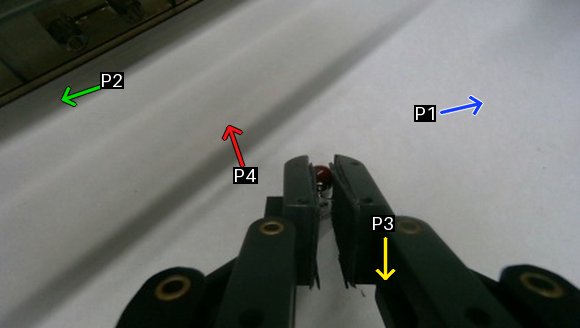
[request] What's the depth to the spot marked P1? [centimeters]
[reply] roughly 14.0 cm
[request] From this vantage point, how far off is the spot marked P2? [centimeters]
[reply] roughly 12.7 cm
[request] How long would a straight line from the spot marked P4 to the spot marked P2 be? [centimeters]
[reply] roughly 7.3 cm
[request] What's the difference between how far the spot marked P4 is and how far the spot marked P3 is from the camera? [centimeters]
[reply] roughly 5.5 cm
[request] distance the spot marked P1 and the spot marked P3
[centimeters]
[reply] roughly 11.2 cm
